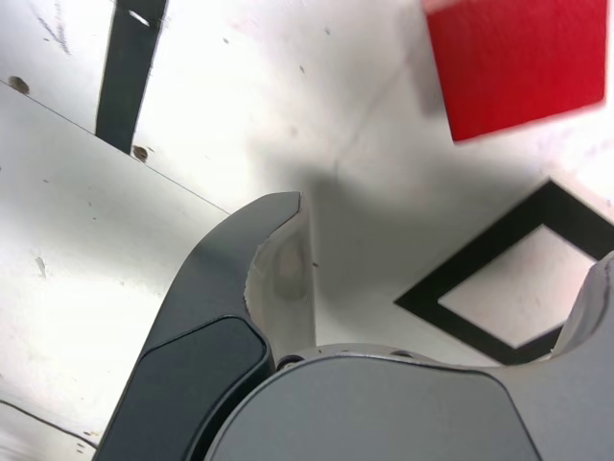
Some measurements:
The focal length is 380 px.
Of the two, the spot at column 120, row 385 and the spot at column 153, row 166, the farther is the spot at column 120, row 385.
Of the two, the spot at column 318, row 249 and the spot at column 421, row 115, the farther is the spot at column 318, row 249.
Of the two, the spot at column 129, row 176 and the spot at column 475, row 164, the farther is the spot at column 129, row 176.
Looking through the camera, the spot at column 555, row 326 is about 0.210 metres away.
